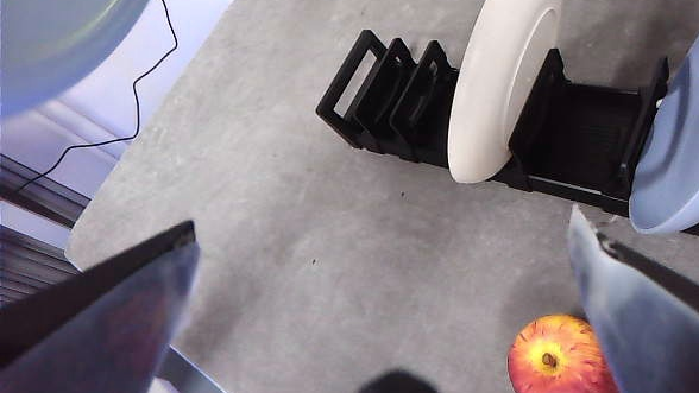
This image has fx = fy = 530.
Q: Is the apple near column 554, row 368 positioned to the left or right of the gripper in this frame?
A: right
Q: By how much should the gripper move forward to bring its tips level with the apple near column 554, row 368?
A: 15.7 centimetres
